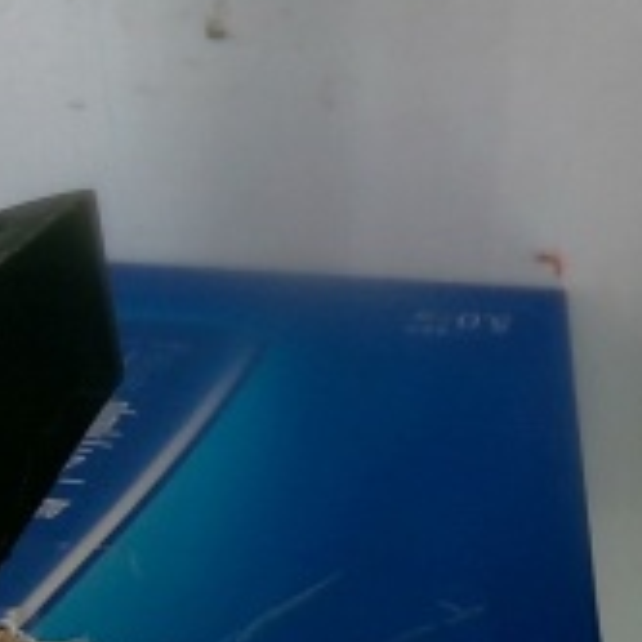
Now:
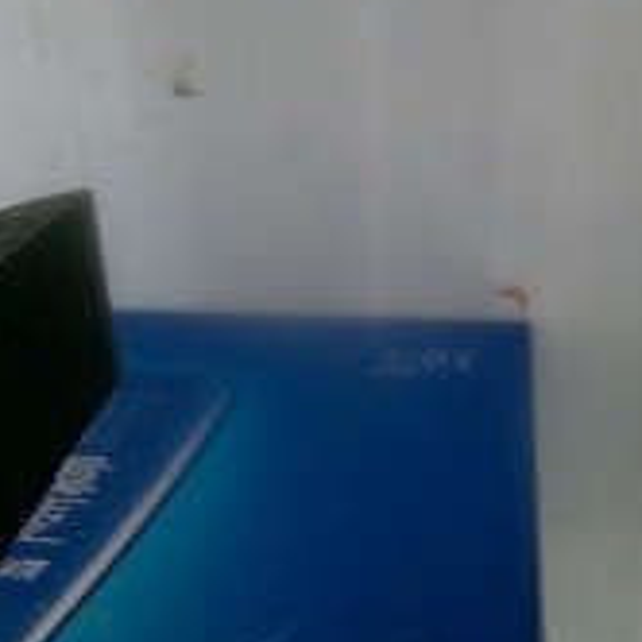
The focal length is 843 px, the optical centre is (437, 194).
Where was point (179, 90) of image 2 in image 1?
[213, 33]
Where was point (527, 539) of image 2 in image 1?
[577, 499]
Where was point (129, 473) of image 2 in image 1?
[152, 421]
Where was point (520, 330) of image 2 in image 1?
[555, 298]
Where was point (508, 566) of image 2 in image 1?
[559, 524]
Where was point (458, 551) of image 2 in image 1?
[505, 507]
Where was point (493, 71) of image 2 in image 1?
[541, 24]
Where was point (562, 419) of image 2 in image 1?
[591, 394]
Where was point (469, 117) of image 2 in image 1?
[514, 72]
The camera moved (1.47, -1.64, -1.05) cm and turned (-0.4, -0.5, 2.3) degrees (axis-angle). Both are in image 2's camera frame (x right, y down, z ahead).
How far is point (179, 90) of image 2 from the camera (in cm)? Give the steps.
Same point in image 1: (213, 33)
Lens distortion: small
Without the rotation = (213, 33) rotated by (0.4, 0.5, -2.3) degrees = (214, 36)
Disparity in y = 36 - 90 = -54 px
Pixels from centre = 36 - 194 = -158 px
Depth = (focal length * move down - pixels from centre * move ahead) / disparity = (843 * (-1.64) - (-158) * (-1.05)) / (-54) = (-1382.52 - 165.9) / (-54) = -1548.42 / (-54) = 28.7 cm
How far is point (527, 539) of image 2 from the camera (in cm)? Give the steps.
Same point in image 1: (577, 499)
Lens distortion: small
Without the rotation = (577, 499) rotated by (0.4, 0.5, -2.3) degrees = (596, 487)
Disparity in x = 596 - 527 = 69 px
Pixels from centre = 596 - 437 = 159 px
Depth = (focal length * move right - pixels from centre * move ahead) / disparity = (843 * 1.47 - 159 * (-1.05)) / 69 = (1239.21 - (-166.95)) / 69 = 1406.16 / 69 = 20.4 cm
